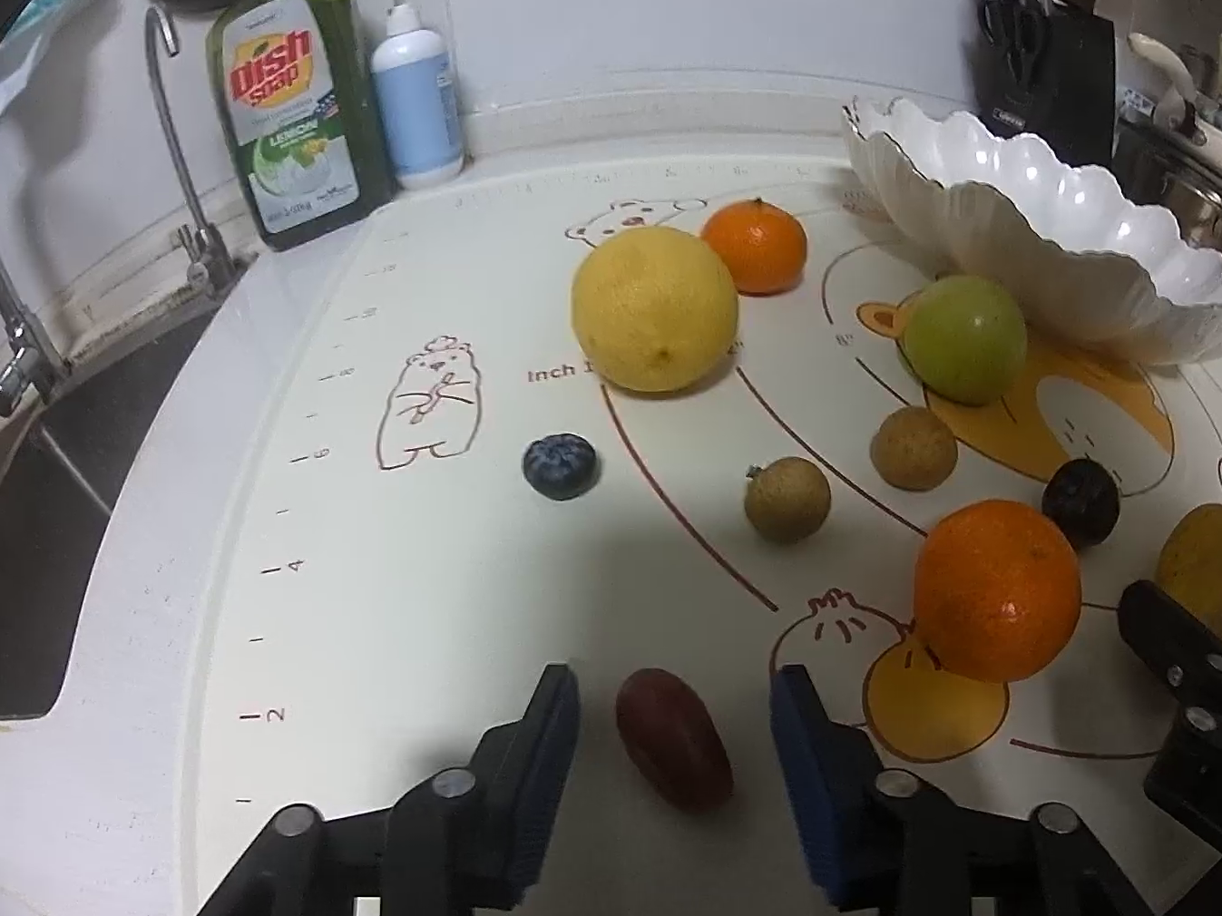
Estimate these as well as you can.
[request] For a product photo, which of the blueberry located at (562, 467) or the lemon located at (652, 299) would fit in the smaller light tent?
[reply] the blueberry
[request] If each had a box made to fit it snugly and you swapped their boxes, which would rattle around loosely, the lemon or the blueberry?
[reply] the blueberry
